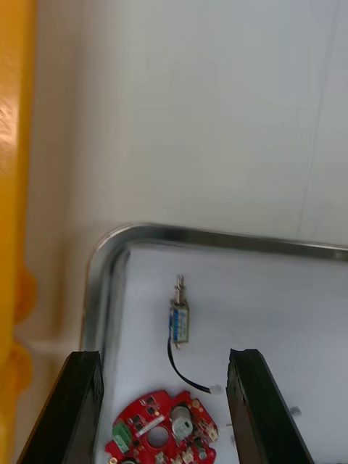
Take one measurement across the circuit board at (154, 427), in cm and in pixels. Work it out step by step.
Real size ≈ 8.7 cm
Edge pixels: (113, 427), (216, 427)
Apparent size = 216 - 113 = 103 px
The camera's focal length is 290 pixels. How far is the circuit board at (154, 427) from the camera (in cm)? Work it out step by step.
Depth = focal length × real size / apparent size = 290 × 8.7 / 103 = 24.5 cm
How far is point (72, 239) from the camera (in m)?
0.22
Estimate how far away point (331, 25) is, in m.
0.23
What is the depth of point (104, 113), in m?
0.21
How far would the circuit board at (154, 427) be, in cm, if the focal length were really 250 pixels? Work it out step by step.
Depth = focal length × real size / apparent size = 250 × 8.7 / 103 = 21.1 cm
